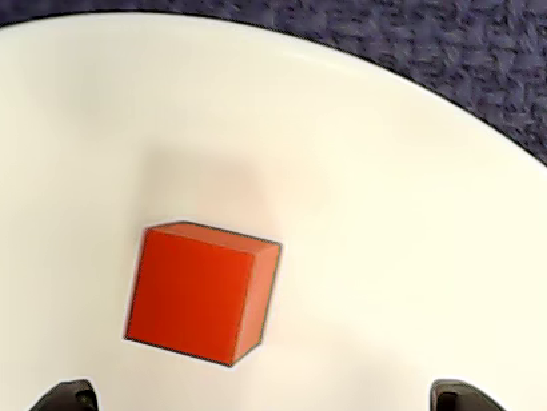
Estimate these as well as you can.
the red cube @ (204,282) grasp width: 2.5 centimetres
depth of the red cube @ (204,282): 12.5 centimetres
